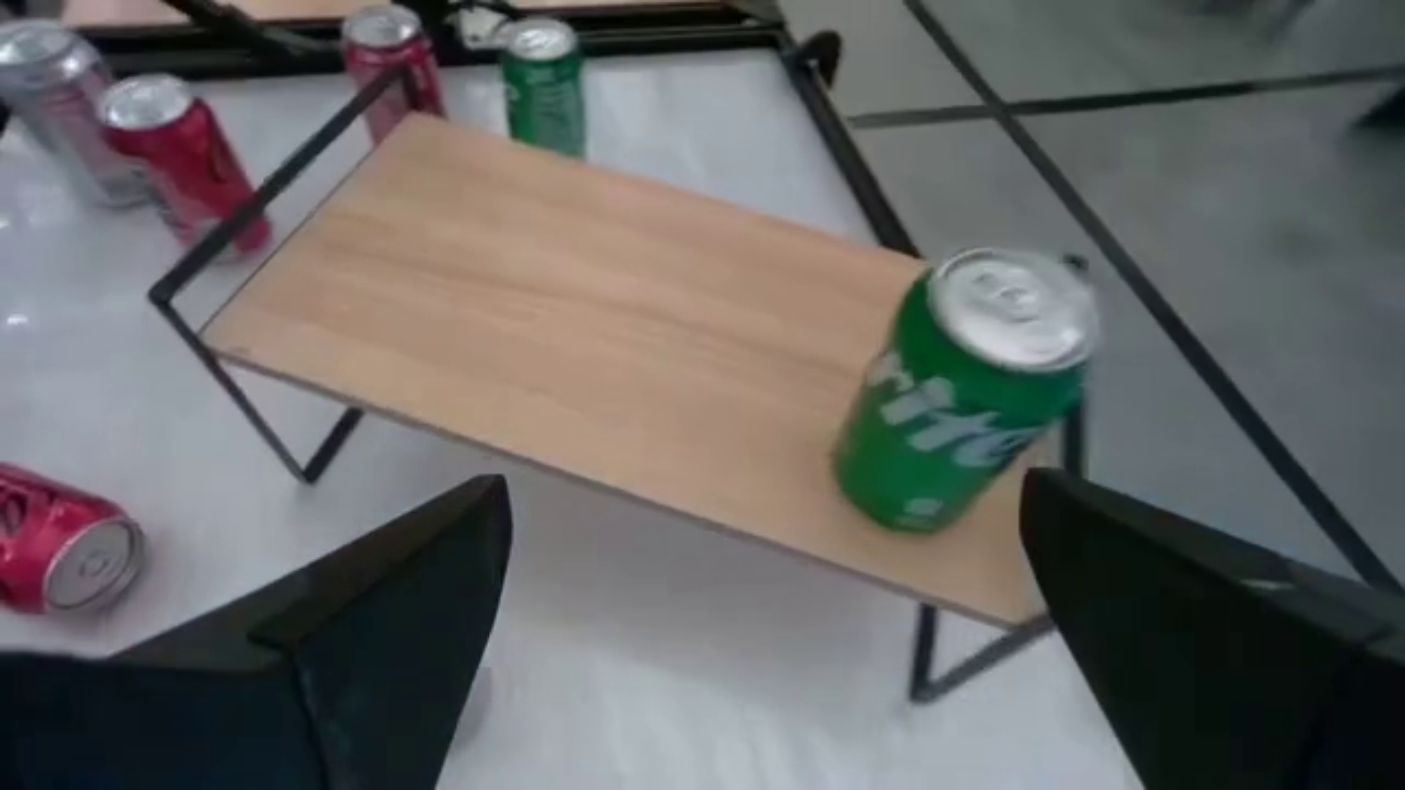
Give me the depth of the silver can at <55, 77>. [cm] Reply in plain English.
47.6 cm from the camera.
Work out how far the silver-topped can at <973, 380> is from the camera's viewpoint. [cm] Reply in plain English.
The silver-topped can at <973, 380> sits about 22.2 cm away.
Looking at the picture, what's the actual width of the silver-topped can at <973, 380>? [cm] Reply in plain English.
6.1 cm, roughly.
